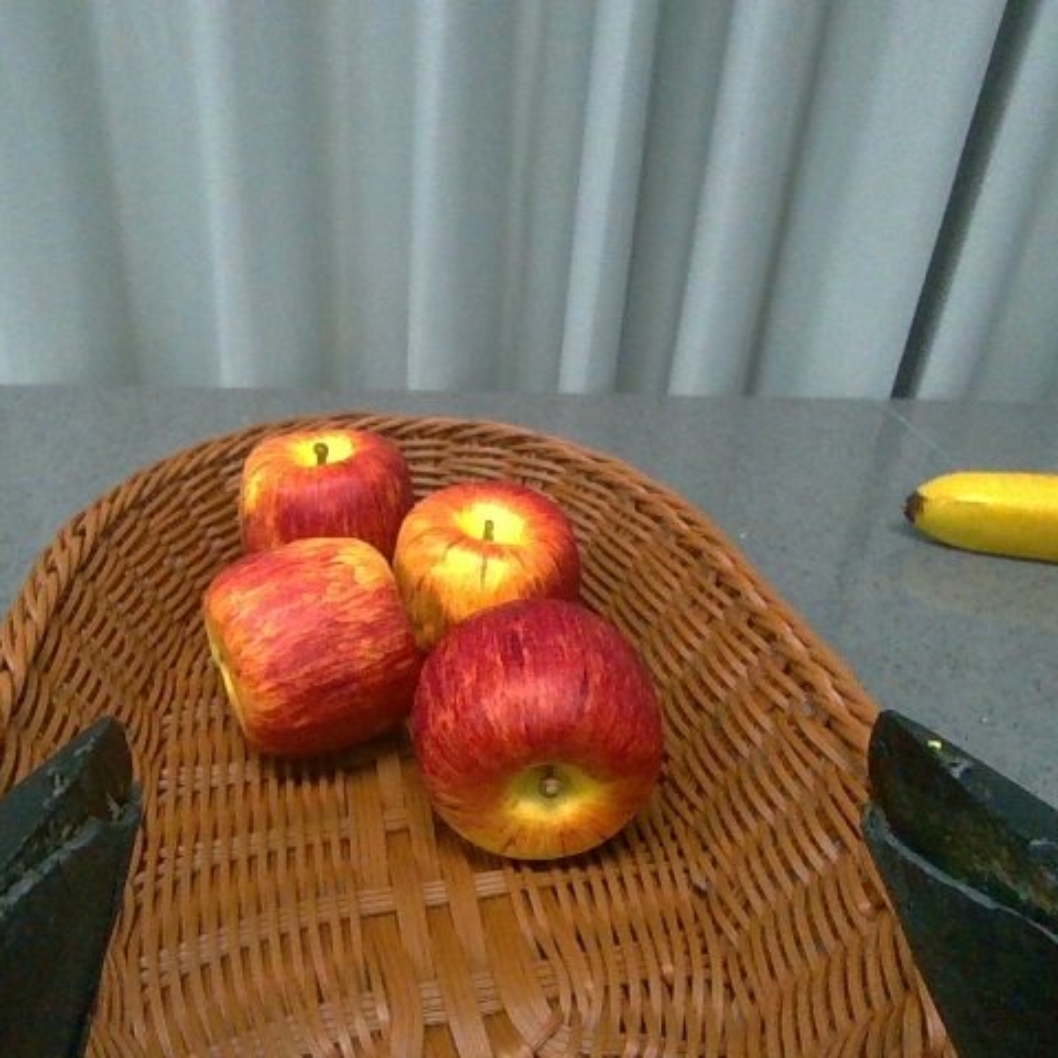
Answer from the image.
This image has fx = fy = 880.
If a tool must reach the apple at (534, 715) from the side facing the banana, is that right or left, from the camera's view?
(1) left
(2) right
2

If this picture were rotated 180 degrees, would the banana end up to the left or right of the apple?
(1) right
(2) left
2

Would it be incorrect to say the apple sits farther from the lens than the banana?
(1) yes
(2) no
1

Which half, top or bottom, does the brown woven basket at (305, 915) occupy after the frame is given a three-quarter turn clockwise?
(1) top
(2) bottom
2

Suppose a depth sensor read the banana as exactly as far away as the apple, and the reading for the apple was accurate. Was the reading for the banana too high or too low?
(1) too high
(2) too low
2

